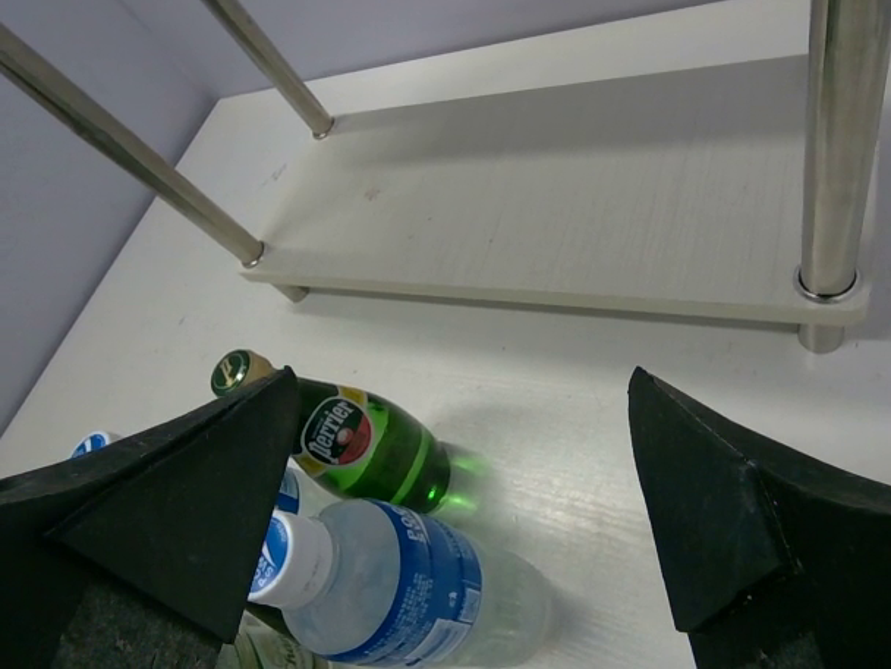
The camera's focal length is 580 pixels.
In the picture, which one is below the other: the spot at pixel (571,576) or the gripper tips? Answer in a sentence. In the picture, the spot at pixel (571,576) is below the gripper tips.
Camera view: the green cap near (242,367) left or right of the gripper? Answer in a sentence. With the gripper as reference, the green cap near (242,367) sits to the left.
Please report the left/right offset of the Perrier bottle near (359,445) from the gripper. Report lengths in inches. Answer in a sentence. Laterally, the Perrier bottle near (359,445) lies away from the gripper tips by 2.5 inches left.
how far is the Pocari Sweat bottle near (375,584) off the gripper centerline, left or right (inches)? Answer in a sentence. Taken left-right from the claw, the Pocari Sweat bottle near (375,584) is located 1.3 inches left.
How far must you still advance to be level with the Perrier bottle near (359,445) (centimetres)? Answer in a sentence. The fingertips would come level with the Perrier bottle near (359,445) after a forward move of 7.1 centimetres.
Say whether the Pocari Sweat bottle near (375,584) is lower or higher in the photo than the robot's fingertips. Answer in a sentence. The Pocari Sweat bottle near (375,584) is lower in the photo.
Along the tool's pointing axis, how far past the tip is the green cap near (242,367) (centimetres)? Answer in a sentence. In the gripper's forward direction, the gap from the tips to the green cap near (242,367) measures 7.6 centimetres.
